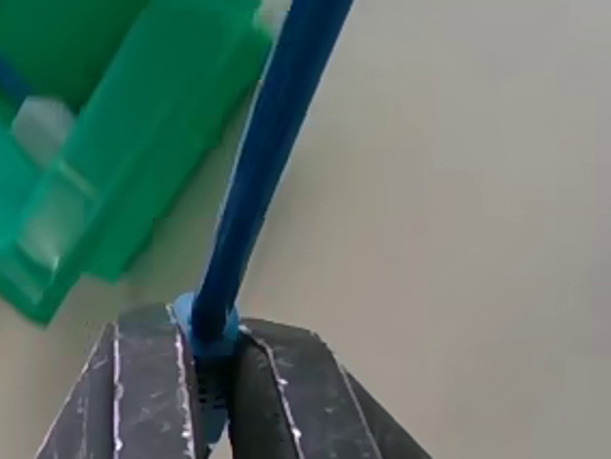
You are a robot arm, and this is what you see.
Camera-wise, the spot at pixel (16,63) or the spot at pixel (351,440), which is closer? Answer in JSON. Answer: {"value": "spot at pixel (351,440)"}
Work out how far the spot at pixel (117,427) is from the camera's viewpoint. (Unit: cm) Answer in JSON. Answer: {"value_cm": 6.8}
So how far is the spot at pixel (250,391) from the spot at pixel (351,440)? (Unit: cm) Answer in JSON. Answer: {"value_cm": 1.5}
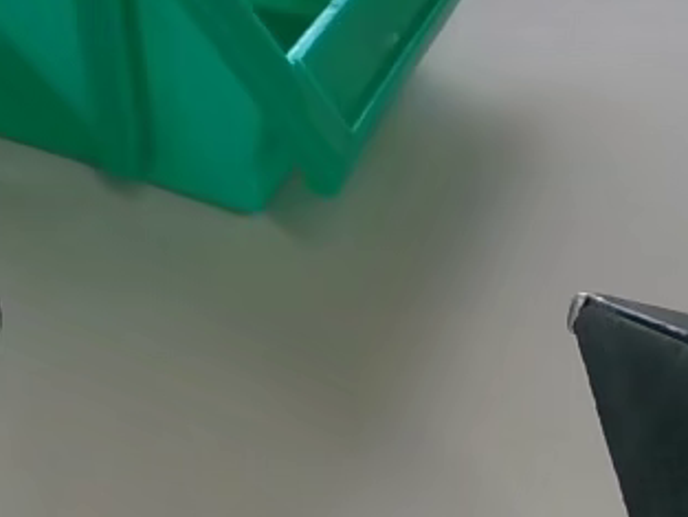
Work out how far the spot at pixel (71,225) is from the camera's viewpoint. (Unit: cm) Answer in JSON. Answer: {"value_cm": 21.7}
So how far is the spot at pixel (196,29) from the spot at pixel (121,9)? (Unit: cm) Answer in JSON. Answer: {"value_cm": 1.8}
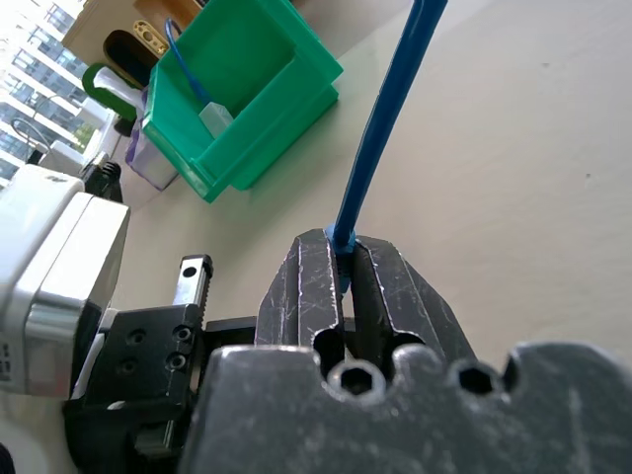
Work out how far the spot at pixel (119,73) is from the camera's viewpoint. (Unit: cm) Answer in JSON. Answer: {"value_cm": 52.2}
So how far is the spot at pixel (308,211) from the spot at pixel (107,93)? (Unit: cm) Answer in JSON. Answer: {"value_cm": 45.4}
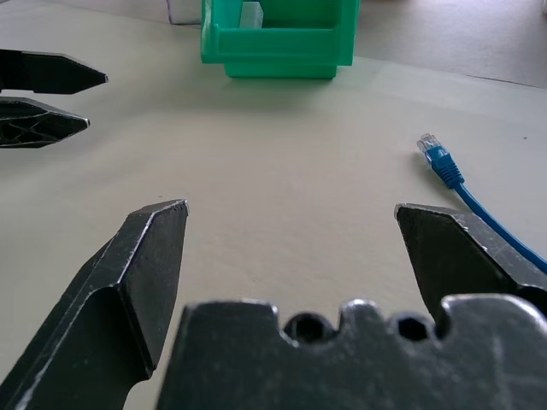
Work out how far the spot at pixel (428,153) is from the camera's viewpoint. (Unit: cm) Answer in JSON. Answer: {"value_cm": 20.4}
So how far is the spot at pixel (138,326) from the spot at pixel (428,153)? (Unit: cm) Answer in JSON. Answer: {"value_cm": 19.4}
